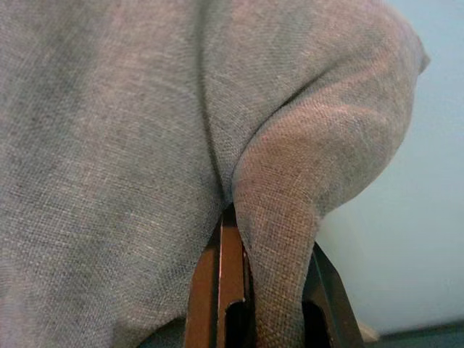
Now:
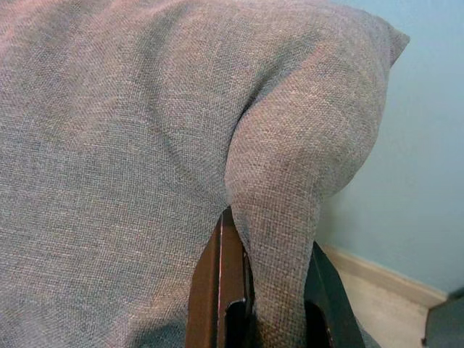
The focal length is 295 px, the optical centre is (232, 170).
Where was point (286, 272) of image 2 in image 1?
moved
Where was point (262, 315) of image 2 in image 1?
moved
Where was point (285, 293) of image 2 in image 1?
moved
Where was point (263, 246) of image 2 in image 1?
moved
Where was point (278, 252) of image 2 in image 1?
moved
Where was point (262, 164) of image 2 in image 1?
moved
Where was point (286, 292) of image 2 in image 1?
moved
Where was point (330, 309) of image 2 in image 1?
on the gripper
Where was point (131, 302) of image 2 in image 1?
moved
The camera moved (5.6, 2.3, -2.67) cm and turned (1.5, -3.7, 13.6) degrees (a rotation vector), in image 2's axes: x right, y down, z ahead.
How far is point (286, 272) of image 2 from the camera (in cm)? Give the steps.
In image 1: it moved, so can't triangulate
Estimated depth ~ 6.6 cm
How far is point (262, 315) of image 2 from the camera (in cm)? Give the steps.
In image 1: it moved, so can't triangulate
Estimated depth ~ 6.5 cm
